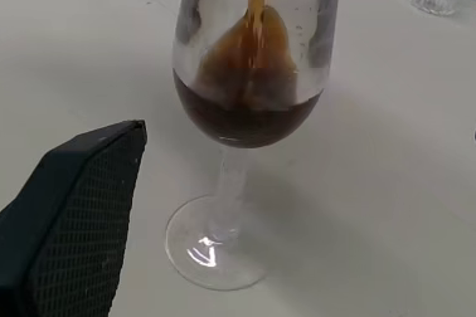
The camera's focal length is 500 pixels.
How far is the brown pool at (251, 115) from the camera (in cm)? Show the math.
Physical size ≈ 5.4 cm
Endpoints: (183, 106), (302, 123)
Apparent size = √((302 - 183)² + (123 - 106)²) = 120 px
Distance from the camera = focal length · physical size / apparent size = 500 · 5.4 / 120 = 22.5 cm
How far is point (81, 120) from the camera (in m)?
0.358
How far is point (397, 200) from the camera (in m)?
0.338
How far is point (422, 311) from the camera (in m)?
0.271
